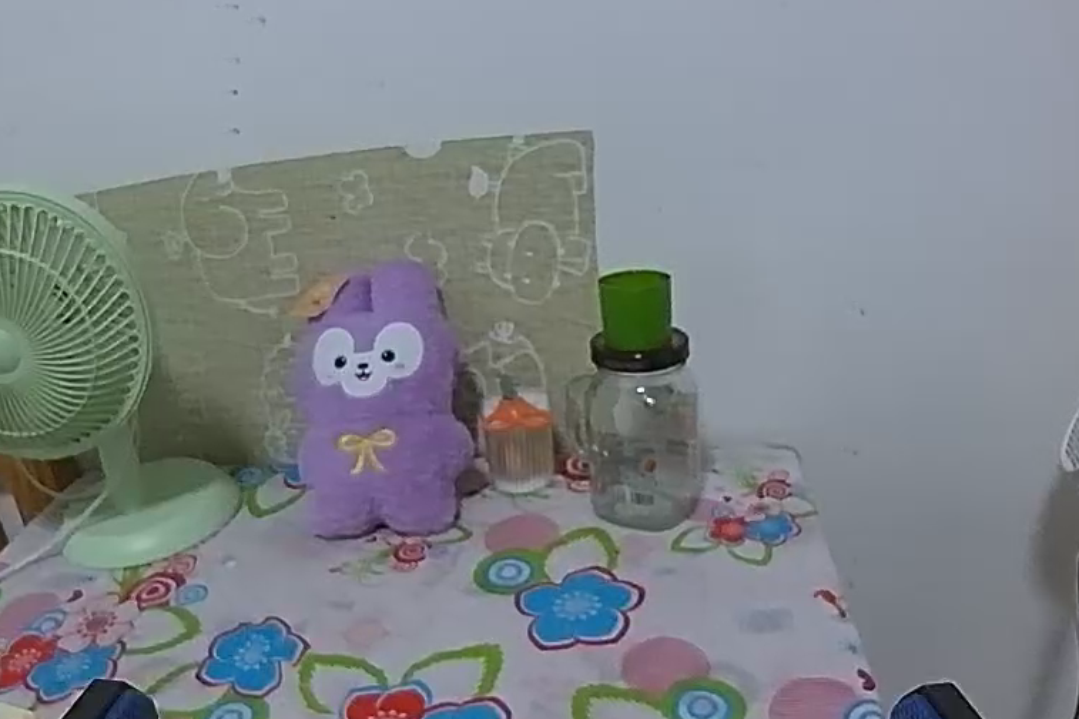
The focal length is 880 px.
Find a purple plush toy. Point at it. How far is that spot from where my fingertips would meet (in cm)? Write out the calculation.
Where the fingertips would meet: pixel (528, 681), depth ~ 12.9 cm
Purple plush toy: pixel (381, 457), depth ~ 66.8 cm
Ahead = object depth - fingertip depth = 66.8 - 12.9 = 53.9 cm
Right of the fingertips ~ -10.8 cm
Down from the fingertips ~ -2.3 cm
Distance = sqrt(ahead**2 + right**2 + down**2) = sqrt(53.9**2 + (-10.8)**2 + (-2.3)**2) = 55.0 cm
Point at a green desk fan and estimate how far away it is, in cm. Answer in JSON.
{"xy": [16, 296], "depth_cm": 54.0}
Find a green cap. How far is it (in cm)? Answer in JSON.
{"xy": [634, 303], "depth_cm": 60.2}
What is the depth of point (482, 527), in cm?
69.0
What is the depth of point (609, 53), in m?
0.65
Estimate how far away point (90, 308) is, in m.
0.56
